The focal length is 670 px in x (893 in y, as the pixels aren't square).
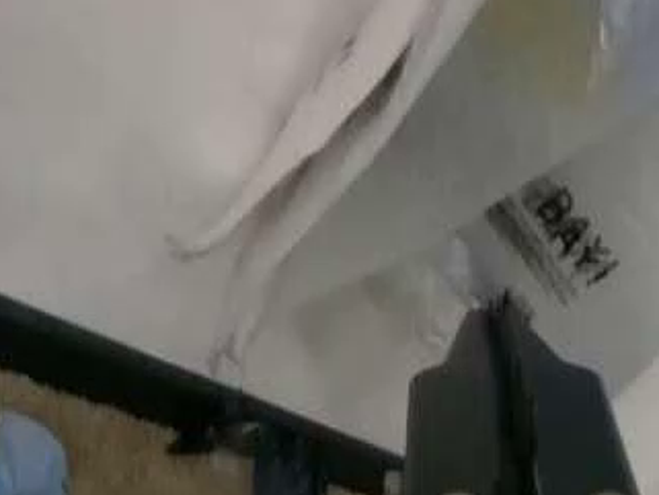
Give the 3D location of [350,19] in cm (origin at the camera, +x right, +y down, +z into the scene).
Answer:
(1.4, -9.5, 39.0)

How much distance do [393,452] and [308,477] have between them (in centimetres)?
7.9

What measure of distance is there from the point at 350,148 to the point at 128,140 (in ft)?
0.603

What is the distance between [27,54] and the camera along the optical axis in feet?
1.311

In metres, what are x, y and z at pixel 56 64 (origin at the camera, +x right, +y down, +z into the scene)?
(-0.146, -0.073, 0.404)

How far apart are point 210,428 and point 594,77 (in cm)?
37.3

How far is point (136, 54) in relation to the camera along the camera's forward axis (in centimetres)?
40.0

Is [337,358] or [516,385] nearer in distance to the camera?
[516,385]

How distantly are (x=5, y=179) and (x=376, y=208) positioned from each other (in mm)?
245

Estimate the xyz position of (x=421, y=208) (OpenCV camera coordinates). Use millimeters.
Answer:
(45, -14, 318)

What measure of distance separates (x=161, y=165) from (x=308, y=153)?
15.4 cm

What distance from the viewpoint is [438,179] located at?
31.4 cm

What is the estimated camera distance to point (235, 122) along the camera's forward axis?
42.3 centimetres

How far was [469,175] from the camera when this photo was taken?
308mm

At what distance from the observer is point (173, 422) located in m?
0.550

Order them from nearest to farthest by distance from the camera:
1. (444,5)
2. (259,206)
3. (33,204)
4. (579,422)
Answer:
(579,422) < (444,5) < (259,206) < (33,204)

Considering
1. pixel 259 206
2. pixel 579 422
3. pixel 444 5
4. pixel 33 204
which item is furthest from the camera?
pixel 33 204

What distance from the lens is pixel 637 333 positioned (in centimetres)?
37.8

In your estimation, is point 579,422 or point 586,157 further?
point 586,157

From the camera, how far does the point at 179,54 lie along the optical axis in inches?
15.78

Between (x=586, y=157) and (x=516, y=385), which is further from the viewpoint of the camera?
(x=586, y=157)

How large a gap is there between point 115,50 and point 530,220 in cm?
24.7

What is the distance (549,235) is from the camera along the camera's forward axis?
397mm
